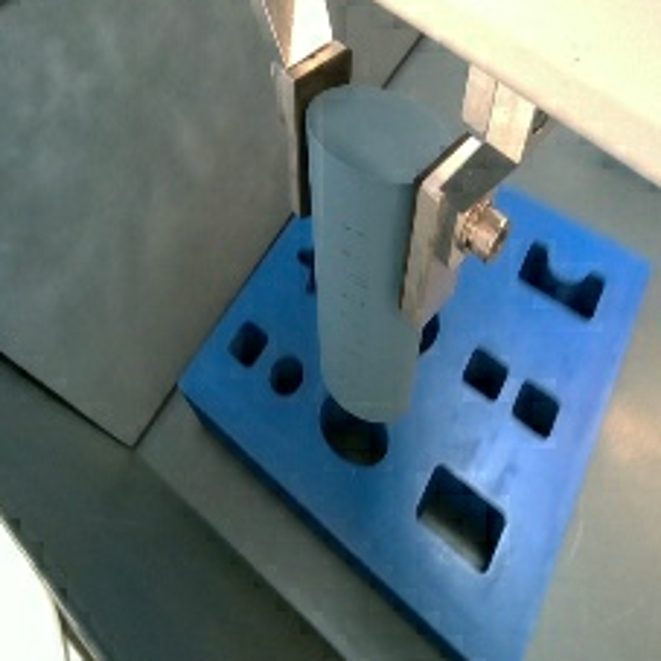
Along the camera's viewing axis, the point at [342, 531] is 0.25m out.
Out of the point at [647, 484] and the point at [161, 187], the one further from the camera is the point at [161, 187].
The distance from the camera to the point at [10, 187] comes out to 0.29m.
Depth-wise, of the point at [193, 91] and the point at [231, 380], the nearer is the point at [231, 380].
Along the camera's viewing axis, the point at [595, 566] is 0.27m out.
